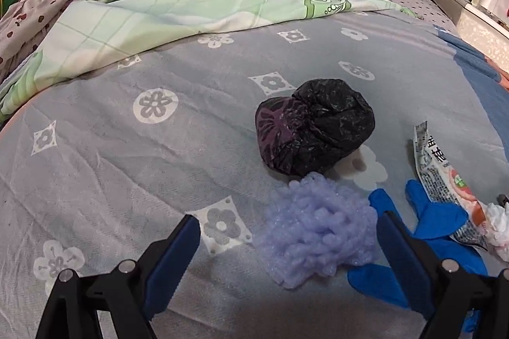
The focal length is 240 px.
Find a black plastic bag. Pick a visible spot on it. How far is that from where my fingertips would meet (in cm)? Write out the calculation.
Where the fingertips would meet: at (286, 214), depth ≈ 13.1 cm
Black plastic bag: at (315, 130), depth ≈ 14.8 cm
Ahead = object depth - fingertip depth = 14.8 - 13.1 = 1.7 cm
Right of the fingertips ≈ 1.7 cm
Down from the fingertips ≈ -4.7 cm
Distance = √(ahead² + right² + down²) = √(1.7² + 1.7² + (-4.7)²) = 5.3 cm
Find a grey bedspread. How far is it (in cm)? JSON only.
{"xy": [90, 166], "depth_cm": 14.5}
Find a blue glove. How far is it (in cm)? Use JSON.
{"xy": [433, 232], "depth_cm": 15.0}
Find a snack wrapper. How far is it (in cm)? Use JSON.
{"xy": [437, 166], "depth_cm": 17.4}
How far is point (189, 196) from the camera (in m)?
0.154
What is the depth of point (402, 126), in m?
0.226
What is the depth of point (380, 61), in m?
0.310
